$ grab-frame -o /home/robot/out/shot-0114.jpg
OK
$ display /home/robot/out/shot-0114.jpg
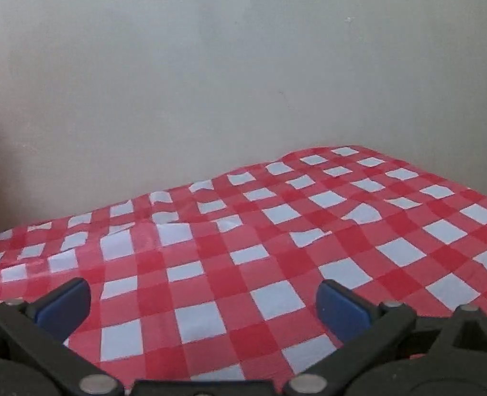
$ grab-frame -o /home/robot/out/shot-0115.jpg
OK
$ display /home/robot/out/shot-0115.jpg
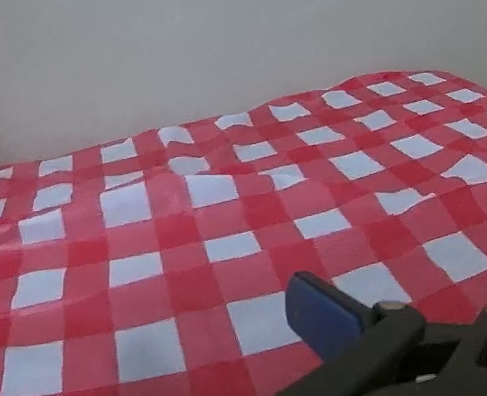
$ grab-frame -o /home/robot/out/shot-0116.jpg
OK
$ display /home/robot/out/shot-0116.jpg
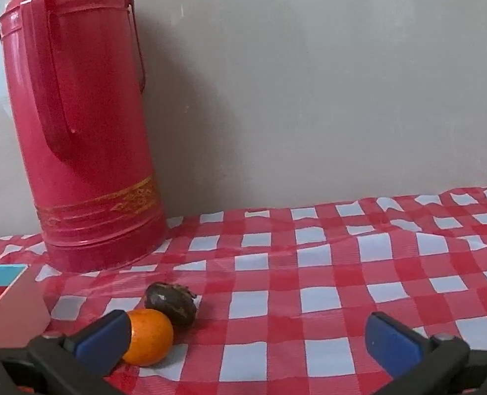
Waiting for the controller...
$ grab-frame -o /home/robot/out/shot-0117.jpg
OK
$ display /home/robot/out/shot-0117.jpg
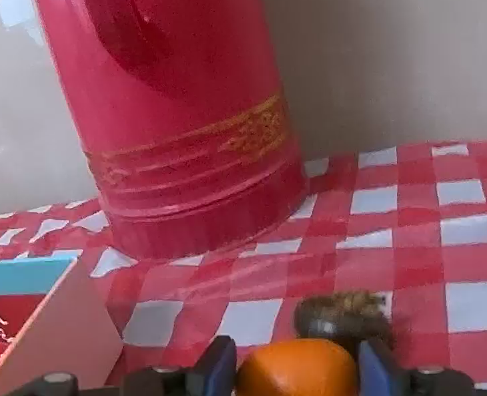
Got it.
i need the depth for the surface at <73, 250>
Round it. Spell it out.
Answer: Thirty-six centimetres.
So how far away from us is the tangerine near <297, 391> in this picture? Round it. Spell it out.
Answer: Thirteen centimetres.
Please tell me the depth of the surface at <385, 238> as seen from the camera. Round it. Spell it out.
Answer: Twenty-six centimetres.
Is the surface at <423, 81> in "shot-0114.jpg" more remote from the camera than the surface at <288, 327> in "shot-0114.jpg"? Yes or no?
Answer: Yes.
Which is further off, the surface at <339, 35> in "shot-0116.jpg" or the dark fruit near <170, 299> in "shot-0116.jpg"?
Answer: The surface at <339, 35> in "shot-0116.jpg".
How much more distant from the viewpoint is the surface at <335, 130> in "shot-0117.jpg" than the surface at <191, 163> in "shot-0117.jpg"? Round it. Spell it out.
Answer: Twelve centimetres.
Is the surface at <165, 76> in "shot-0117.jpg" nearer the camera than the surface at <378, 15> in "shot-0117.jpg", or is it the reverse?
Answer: The surface at <165, 76> in "shot-0117.jpg".
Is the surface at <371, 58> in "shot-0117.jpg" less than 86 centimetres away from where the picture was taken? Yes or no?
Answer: Yes.
